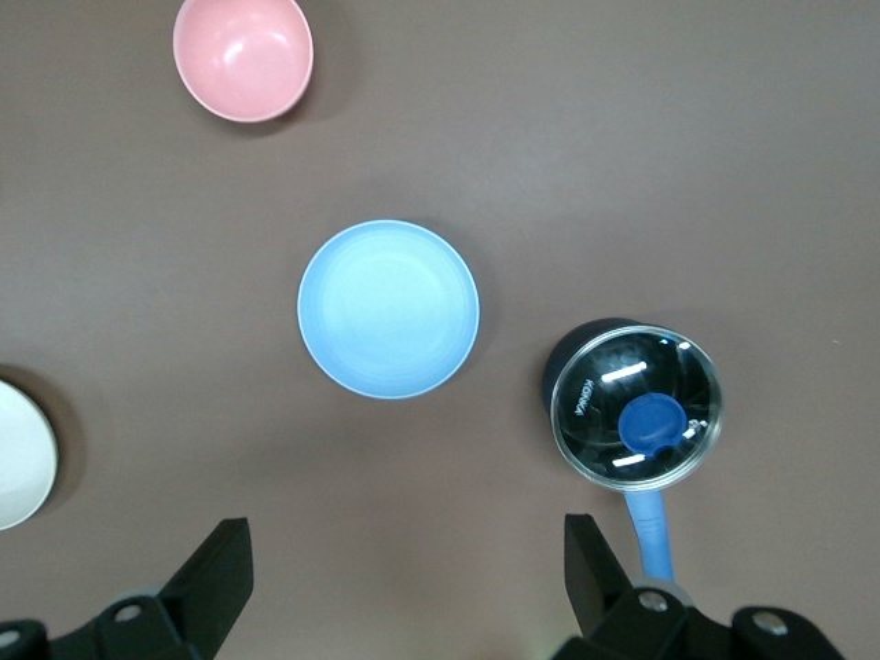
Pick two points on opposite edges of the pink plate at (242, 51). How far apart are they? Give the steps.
Real size: about 13.1 cm
Edge pixels: (176, 61), (312, 61)
Size in pixels = 312 - 176 = 136 px
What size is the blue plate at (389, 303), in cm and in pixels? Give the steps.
Real size: about 19.6 cm
Edge pixels: (389, 220), (389, 398)
Size in pixels = 398 - 220 = 178 px
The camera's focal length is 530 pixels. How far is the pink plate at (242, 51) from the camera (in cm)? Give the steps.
Distance = focal length * real size / size in pixels = 530 * 13.1 / 136 = 51.1 cm
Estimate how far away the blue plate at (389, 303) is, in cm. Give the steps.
Distance = focal length * real size / size in pixels = 530 * 19.6 / 178 = 58.4 cm
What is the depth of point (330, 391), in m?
0.621
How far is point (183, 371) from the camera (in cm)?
62.2
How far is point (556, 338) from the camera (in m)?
0.603
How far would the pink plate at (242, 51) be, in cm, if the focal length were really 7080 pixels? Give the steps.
Distance = focal length * real size / size in pixels = 7080 * 13.1 / 136 = 682.0 cm
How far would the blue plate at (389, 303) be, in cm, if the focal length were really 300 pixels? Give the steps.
Distance = focal length * real size / size in pixels = 300 * 19.6 / 178 = 33.0 cm
